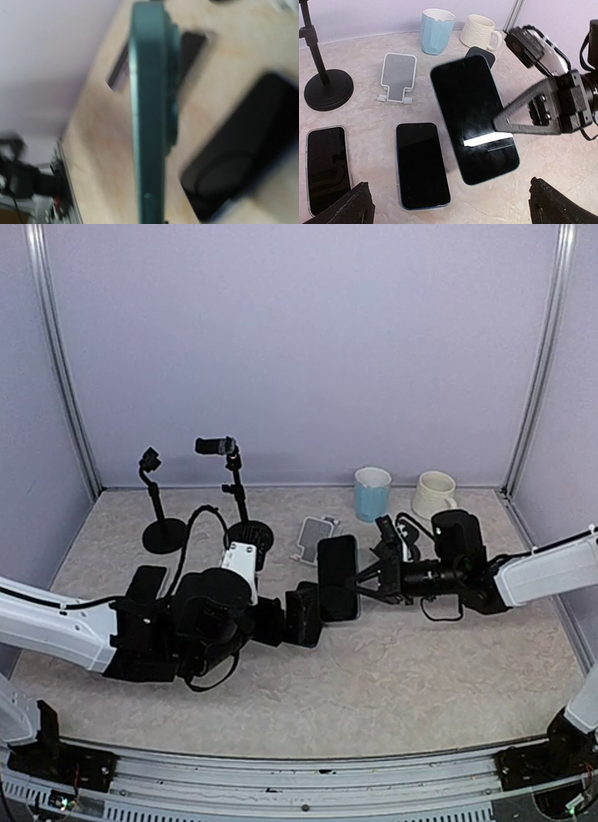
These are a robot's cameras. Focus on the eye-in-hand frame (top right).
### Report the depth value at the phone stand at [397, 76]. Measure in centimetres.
About 35 cm

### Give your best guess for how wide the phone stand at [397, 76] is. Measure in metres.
About 0.07 m

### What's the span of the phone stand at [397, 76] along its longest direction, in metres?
About 0.10 m

